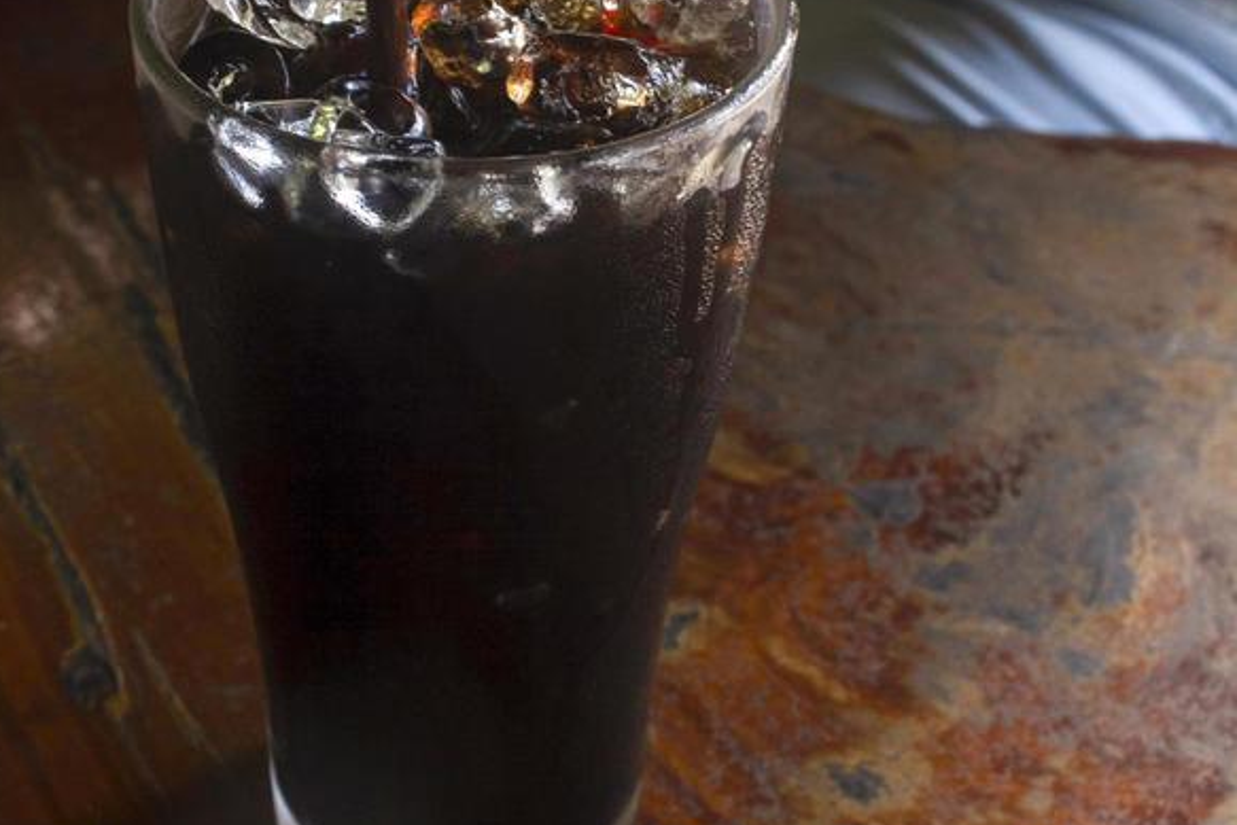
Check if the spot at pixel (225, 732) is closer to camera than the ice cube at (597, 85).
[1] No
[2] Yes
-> 1
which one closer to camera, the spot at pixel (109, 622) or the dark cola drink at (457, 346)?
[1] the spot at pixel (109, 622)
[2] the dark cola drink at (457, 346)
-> 2
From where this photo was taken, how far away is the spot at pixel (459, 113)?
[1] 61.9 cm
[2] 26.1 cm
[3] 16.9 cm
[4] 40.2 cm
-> 4
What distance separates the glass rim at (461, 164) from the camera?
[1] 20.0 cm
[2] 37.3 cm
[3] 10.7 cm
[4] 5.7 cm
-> 2
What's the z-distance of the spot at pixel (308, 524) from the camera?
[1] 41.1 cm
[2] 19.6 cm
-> 1
